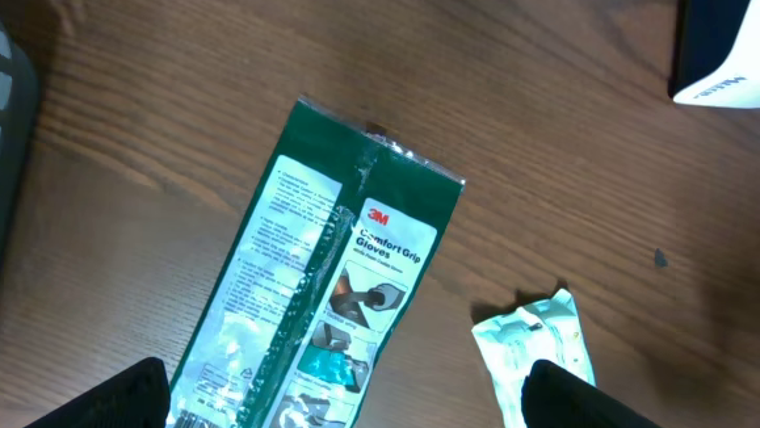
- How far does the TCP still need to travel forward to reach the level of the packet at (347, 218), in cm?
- 20.9 cm or so.
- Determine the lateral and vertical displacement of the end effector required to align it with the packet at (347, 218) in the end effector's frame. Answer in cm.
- The gripper should go 0.3 cm right and 5.3 cm down.
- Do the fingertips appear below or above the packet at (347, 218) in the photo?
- The fingertips appear below the packet at (347, 218) in the photo.
